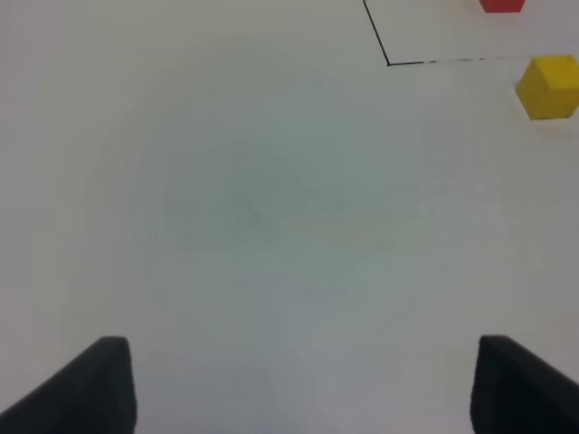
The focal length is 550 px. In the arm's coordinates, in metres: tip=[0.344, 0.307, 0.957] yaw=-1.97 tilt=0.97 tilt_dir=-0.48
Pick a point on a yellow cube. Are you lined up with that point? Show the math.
Yellow cube: at (547, 89)
Spot straight below the gripper: below the image
Offset right in the image ≈ 0.234 m
Offset up in the image ≈ 0.299 m
Image right, in the arm's axes = (cos(yaw), sin(yaw)) = (cos(-1.97), sin(-1.97)) = (-0.389, -0.921)
Image up, in the arm's axes = (-sin(yaw), cos(yaw)) = (0.921, -0.389)
Move = offset right * image right + offset up * image up = 0.234 * (-0.389, -0.921) + 0.299 * (0.921, -0.389) = (0.184, -0.332) m
New position = tip + move = (0.344, 0.307) + (0.184, -0.332) = (0.528, -0.025) m
Length of the move = sqrt(0.184^2 + (-0.332)^2) = 0.380 m
Lined up (within 0.02 m)? 0.380 >= 0.02, so no
